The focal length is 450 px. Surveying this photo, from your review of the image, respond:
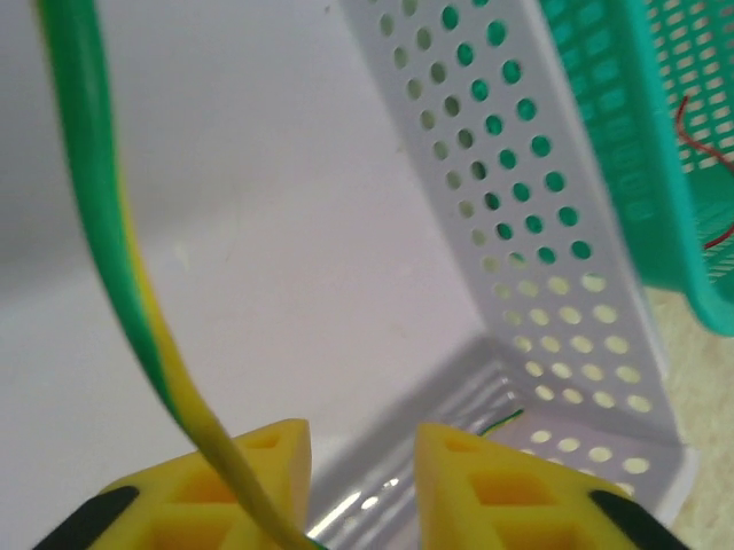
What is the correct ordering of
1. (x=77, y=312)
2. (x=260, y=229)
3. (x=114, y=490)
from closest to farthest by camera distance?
1. (x=114, y=490)
2. (x=77, y=312)
3. (x=260, y=229)

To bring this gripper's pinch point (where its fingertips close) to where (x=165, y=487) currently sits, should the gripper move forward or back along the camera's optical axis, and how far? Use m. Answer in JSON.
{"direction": "back", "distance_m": 0.030}

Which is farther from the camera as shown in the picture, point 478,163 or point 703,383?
point 703,383

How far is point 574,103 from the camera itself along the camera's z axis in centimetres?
15.8

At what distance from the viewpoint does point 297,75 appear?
0.193 meters

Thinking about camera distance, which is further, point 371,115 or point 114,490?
point 371,115

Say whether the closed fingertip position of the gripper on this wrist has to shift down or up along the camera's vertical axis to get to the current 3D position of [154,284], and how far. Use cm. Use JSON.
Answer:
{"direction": "up", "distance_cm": 3.2}

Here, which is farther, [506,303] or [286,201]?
[506,303]

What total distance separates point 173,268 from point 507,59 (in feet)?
0.469

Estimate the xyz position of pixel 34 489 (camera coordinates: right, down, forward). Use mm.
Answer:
(-99, 64, 136)

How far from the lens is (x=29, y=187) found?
0.141 m

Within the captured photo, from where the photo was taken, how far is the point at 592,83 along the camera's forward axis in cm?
16.1

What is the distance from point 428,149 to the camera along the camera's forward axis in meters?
0.210

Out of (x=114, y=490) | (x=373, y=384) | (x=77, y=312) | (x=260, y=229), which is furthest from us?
(x=373, y=384)

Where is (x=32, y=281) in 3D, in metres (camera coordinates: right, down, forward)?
(-0.102, 0.001, 0.139)

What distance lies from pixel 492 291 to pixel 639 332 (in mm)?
66

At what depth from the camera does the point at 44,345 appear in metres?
0.140

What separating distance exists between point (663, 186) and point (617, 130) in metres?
0.026

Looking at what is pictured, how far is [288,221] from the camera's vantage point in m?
0.186

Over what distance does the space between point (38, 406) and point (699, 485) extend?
1.443ft

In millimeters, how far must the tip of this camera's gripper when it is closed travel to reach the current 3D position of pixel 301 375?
93

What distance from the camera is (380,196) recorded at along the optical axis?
0.210 meters

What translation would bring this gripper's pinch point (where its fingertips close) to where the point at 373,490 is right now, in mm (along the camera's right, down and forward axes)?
(5, 59, 103)

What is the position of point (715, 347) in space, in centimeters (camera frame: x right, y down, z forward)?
(30.6, 5.9, 38.3)

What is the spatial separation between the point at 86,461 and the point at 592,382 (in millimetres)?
203

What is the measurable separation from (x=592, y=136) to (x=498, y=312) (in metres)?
0.093

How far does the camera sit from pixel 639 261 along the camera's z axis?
16.7cm
